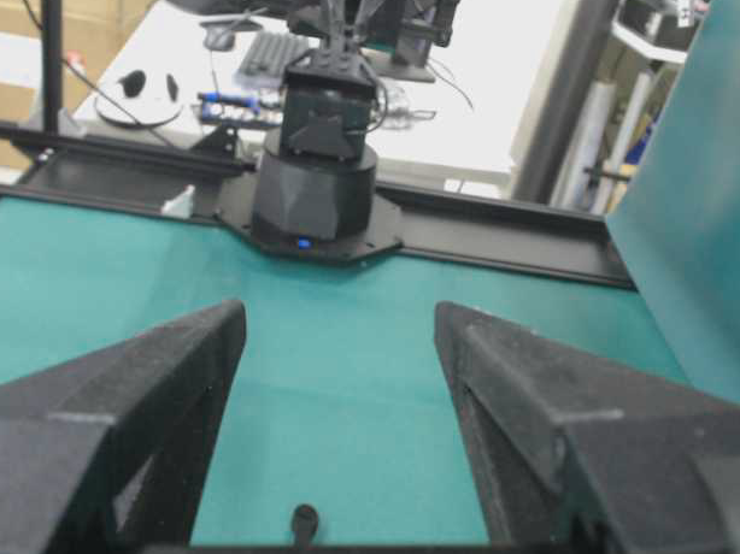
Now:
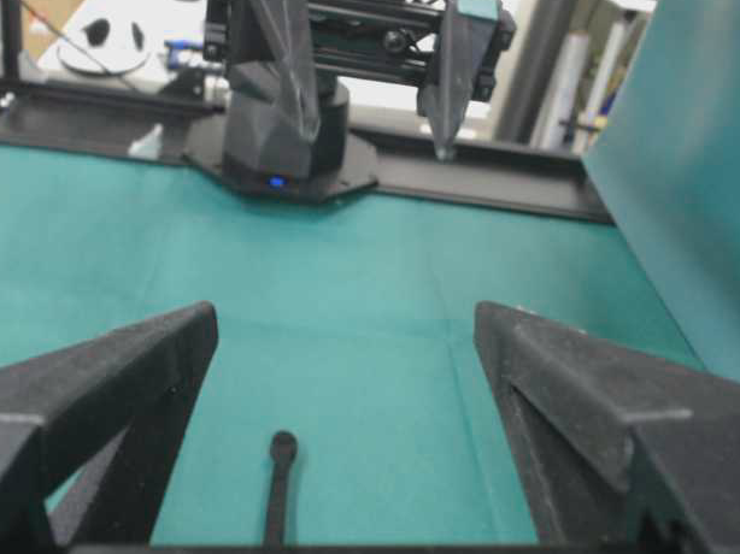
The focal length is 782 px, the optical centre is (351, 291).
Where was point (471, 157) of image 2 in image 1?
[493, 216]
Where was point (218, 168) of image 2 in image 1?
[247, 227]
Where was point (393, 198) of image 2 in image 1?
[417, 260]
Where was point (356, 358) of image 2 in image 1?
[376, 427]
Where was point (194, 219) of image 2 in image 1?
[222, 280]
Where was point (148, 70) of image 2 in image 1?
[182, 122]
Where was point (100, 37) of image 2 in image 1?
[136, 89]
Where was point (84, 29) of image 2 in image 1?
[121, 81]
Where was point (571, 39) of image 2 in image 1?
[597, 86]
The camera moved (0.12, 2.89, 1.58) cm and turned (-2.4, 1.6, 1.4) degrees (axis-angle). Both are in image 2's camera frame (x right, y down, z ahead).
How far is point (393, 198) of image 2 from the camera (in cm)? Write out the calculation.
Match in image 1: (417, 260)
Lens distortion: small
Corrected for the turn = (417, 260) rotated by (2.4, -1.6, -1.4) degrees = (394, 226)
Shift in y = 226 - 198 = 28 px
Pixels from centre = 226 - 291 = -65 px
Depth = (focal length × move down - pixels from centre × move ahead) / shift = (782 × 2.89 - (-65) × 1.58) / 28 = (2259.98 - (-102.7)) / 28 = 2362.68 / 28 = 84.4 cm
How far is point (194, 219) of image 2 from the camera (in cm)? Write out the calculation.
Match in image 1: (222, 280)
Lens distortion: small
Corrected for the turn = (222, 280) rotated by (2.4, -1.6, -1.4) degrees = (199, 251)
Shift in y = 251 - 219 = 32 px
Pixels from centre = 251 - 291 = -40 px
Depth = (focal length × move down - pixels from centre × move ahead) / shift = (782 × 2.89 - (-40) × 1.58) / 32 = (2259.98 - (-63.2)) / 32 = 2323.18 / 32 = 72.6 cm
